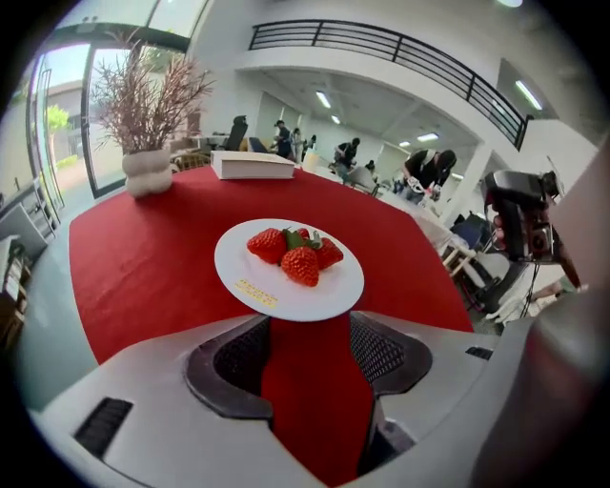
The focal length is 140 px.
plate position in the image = (285, 292)
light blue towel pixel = Light blue towel not visible
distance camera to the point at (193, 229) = 157mm
